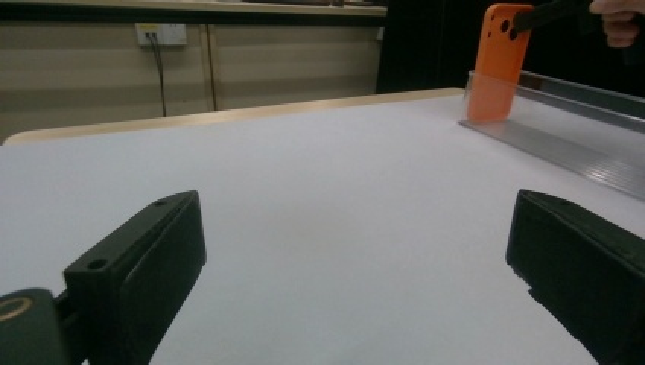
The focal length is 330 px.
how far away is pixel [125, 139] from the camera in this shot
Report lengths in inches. 14.0 in
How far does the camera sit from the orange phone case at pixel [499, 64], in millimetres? 453 mm
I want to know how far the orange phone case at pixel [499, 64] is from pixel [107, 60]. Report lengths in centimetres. 131.0 cm
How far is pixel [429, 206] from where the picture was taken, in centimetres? 29.2 cm
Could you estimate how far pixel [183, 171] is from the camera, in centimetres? 31.3 cm
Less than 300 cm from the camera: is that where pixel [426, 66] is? Yes
